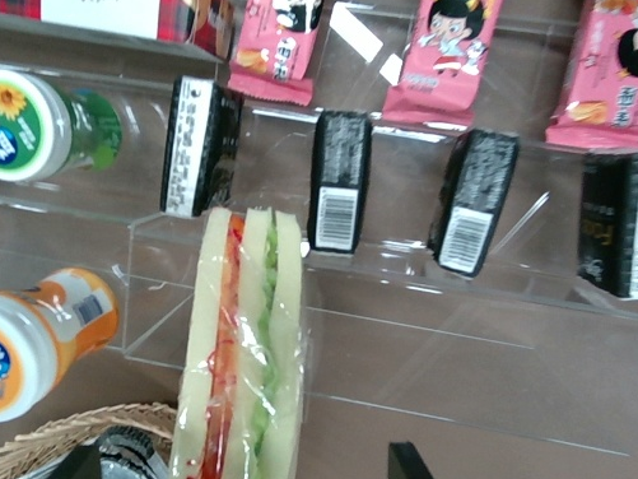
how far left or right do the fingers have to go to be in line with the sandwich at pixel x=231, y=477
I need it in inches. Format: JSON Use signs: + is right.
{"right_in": -0.4}
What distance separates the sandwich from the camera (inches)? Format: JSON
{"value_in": 7.6}
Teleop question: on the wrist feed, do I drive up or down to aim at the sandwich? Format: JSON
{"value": "down"}
